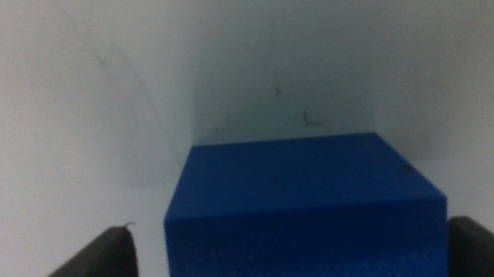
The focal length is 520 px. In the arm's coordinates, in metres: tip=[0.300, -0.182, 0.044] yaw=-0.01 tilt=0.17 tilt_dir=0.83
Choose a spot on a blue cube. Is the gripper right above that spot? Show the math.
Blue cube: at (308, 229)
Going straight down, the gripper lands at: (290, 263)
Error right in the image ~ 0.001 m
Error up in the image ~ 0.018 m
Image right, in the arm's axes = (cos(yaw), sin(yaw)) = (cos(-0.01), sin(-0.01)) = (1.000, -0.010)
Image up, in the arm's axes = (-sin(yaw), cos(yaw)) = (0.010, 1.000)
Move = error right * image right + error up * image up = 0.001 * (1.000, -0.010) + 0.018 * (0.010, 1.000) = (0.001, 0.018) m
Target = tip + move = (0.300, -0.182) + (0.001, 0.018) = (0.301, -0.164) m
Length of the move = sqrt(0.001**2 + 0.018**2) = 0.018 m
Lined up (within 0.02 m)? 0.018 < 0.02, so yes
